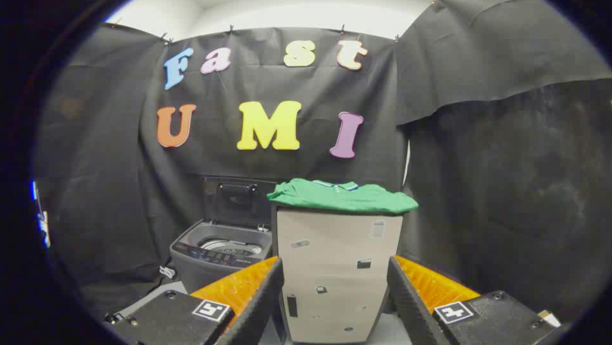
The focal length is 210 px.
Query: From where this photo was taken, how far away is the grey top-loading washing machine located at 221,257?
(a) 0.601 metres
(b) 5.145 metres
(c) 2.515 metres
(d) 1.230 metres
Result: a
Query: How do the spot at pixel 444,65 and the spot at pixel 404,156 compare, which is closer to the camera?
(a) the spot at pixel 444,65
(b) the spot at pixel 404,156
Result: a
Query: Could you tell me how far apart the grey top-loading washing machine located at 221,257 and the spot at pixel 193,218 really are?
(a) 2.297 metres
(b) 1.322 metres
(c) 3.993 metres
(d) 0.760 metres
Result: d
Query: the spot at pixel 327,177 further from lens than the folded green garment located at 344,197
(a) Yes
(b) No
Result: a
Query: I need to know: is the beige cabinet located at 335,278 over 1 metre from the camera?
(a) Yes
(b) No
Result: b
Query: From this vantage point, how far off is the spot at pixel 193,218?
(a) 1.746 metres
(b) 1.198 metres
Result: b
